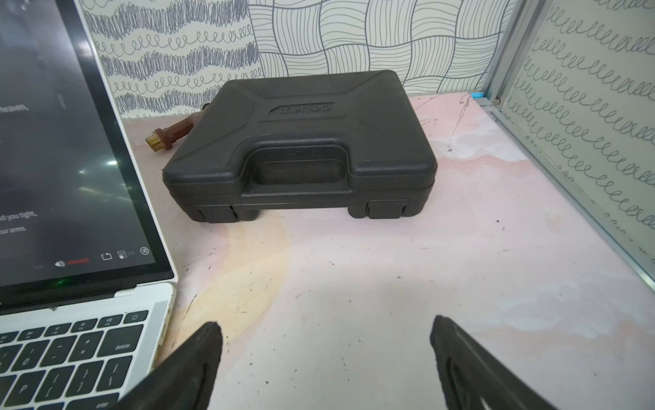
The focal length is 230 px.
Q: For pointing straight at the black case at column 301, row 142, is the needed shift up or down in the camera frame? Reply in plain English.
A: Nudge it up.
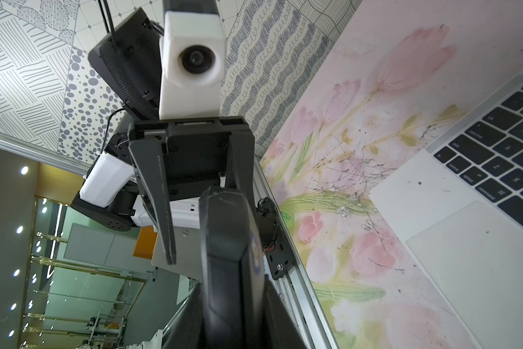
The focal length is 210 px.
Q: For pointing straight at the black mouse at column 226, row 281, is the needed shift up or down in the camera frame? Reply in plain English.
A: Nudge it up.
